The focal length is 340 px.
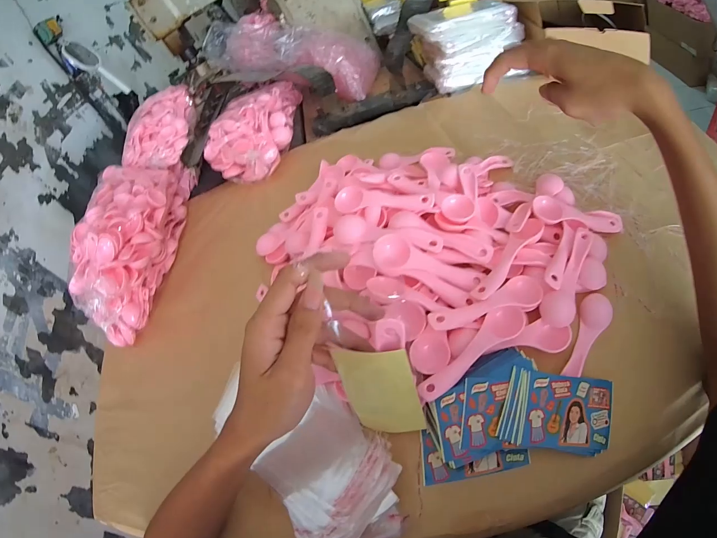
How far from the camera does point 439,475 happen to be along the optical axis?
246 mm

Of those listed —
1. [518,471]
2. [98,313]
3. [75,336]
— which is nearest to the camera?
[518,471]

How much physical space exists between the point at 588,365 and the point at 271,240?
39.9 centimetres

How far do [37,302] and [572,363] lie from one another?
1203mm

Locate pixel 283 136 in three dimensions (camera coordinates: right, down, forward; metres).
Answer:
(-0.127, -0.235, 0.563)

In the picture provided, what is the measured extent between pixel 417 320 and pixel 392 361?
8.8 centimetres

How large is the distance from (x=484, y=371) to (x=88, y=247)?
0.509 meters

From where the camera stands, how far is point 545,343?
0.266m

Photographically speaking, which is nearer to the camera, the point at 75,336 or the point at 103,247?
the point at 103,247

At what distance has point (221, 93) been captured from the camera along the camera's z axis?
757 millimetres

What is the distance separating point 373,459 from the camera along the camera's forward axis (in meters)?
0.244

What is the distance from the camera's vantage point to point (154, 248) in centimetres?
44.0

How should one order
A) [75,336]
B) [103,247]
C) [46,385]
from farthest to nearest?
1. [75,336]
2. [46,385]
3. [103,247]

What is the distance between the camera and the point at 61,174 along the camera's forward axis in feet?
2.813

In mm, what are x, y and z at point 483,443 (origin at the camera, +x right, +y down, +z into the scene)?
(103, 135, 233)

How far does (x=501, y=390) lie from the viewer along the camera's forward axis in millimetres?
252

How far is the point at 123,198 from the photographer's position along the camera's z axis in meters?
0.445

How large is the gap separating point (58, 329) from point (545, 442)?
3.854 ft

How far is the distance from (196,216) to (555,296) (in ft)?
1.910

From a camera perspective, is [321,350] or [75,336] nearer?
[321,350]

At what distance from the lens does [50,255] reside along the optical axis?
30.03 inches

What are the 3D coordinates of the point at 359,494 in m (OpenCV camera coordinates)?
(0.007, 0.177, 0.230)

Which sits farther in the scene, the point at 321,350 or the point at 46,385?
the point at 46,385
